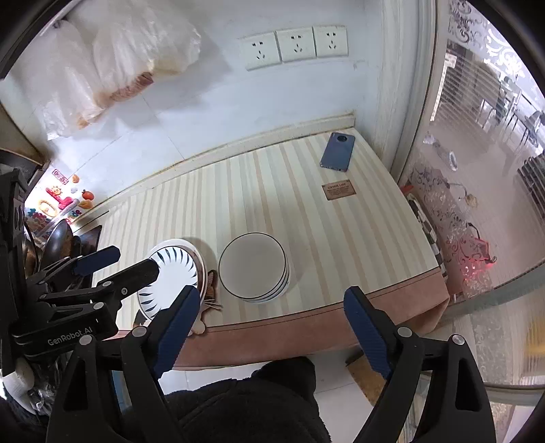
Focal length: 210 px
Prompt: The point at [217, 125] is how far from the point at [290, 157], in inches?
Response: The Euclidean distance from the point at [290, 157] to the point at [217, 125] measures 9.1 inches.

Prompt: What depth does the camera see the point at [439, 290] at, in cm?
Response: From the viewpoint of this photo, the point at [439, 290] is 31.0 centimetres away.

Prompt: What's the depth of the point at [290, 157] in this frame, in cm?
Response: From the viewpoint of this photo, the point at [290, 157] is 55.7 centimetres away.

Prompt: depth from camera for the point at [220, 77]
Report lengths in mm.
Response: Along the camera's viewing axis, the point at [220, 77] is 412 millimetres out.

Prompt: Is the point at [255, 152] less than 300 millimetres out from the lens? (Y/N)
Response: N

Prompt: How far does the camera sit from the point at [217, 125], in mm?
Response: The depth of the point at [217, 125] is 537 millimetres.

